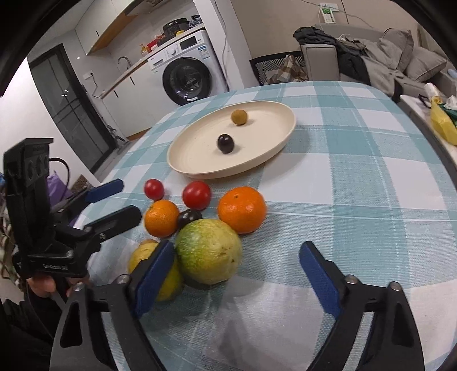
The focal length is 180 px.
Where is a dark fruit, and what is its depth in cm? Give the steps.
Pixel: (226, 143)
Edges: (218, 136), (232, 150)
Span in the image = √((232 − 218)² + (150 − 136)²) = 20 px
Real span ≈ 2.7 cm
Depth = focal length × real span ÷ span in the image = 180 × 2.7 ÷ 20 = 24.3 cm
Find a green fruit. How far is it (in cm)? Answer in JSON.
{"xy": [207, 245], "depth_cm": 10.3}
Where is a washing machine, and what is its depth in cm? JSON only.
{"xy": [186, 70], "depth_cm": 125.8}
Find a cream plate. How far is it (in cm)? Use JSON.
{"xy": [194, 155], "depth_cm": 26.6}
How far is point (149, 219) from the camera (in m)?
0.16
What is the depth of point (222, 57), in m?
1.02
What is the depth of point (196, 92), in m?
1.30
